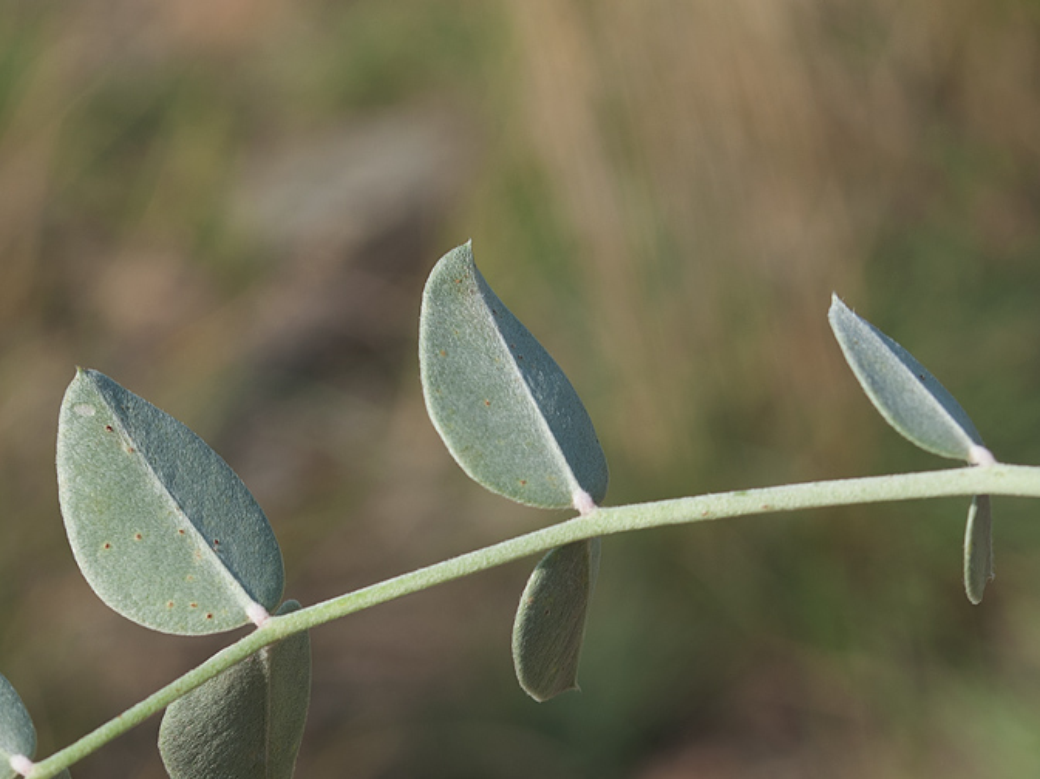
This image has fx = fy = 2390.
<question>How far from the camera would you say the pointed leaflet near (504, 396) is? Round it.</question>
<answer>12 centimetres or so.</answer>
